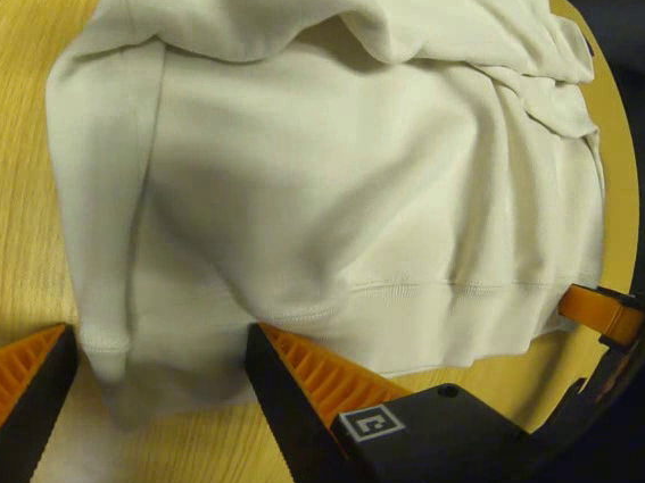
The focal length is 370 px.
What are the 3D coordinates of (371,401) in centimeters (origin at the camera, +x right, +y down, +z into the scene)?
(2.0, 5.6, 10.4)

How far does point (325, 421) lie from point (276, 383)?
3.9 cm

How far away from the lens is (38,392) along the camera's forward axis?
8.3cm

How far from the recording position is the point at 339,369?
123mm

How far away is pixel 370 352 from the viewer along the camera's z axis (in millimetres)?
177

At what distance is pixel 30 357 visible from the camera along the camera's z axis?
0.10 meters

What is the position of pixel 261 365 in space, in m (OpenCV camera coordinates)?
(-0.021, 0.057, 0.140)

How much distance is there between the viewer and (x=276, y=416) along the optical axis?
0.392ft

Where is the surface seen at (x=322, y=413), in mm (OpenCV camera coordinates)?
(5, 55, 95)

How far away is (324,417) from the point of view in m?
0.09

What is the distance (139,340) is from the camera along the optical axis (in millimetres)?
136

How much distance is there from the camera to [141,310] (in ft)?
0.45

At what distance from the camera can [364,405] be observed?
0.10 m
